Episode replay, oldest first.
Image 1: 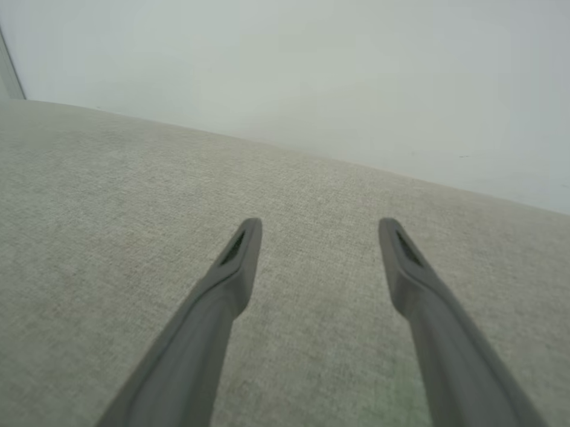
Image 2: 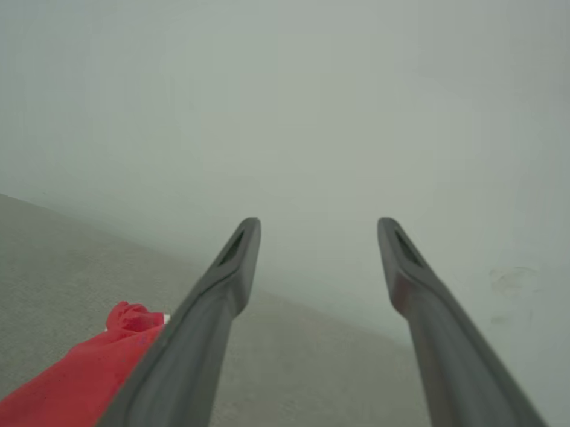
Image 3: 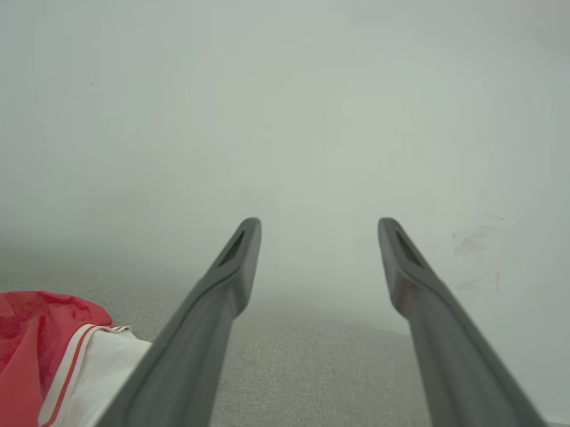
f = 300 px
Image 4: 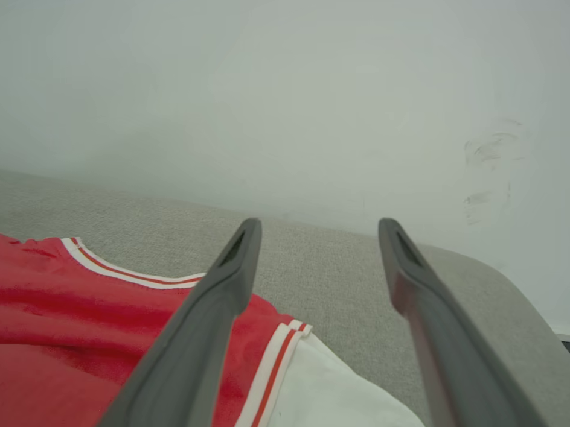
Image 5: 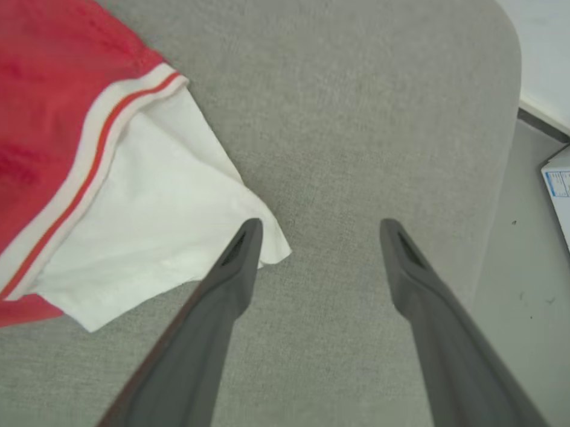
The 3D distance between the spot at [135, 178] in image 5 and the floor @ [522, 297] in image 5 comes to 36in.
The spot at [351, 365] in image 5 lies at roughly 9in from the camera.
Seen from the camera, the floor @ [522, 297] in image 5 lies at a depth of 27in.
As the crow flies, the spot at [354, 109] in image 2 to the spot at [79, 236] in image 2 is 21in.
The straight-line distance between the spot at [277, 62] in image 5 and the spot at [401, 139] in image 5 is 5in.
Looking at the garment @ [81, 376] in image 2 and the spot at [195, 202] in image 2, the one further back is the spot at [195, 202] in image 2.
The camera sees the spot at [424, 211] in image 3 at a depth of 20in.
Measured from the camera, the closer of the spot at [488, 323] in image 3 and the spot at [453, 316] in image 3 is the spot at [453, 316] in image 3.
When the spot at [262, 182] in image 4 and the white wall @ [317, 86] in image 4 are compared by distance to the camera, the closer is the white wall @ [317, 86] in image 4.
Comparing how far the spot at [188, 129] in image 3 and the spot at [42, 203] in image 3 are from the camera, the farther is the spot at [42, 203] in image 3.
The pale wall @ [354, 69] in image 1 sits 16in from the camera.
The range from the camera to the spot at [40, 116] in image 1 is 14in.
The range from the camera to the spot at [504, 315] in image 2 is 22in.
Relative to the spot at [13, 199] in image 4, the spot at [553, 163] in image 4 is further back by 4in.
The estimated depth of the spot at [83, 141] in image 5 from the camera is 7in.
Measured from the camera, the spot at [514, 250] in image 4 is 22in away.
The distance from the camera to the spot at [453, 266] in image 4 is 14in.
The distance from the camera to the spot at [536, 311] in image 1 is 5in.
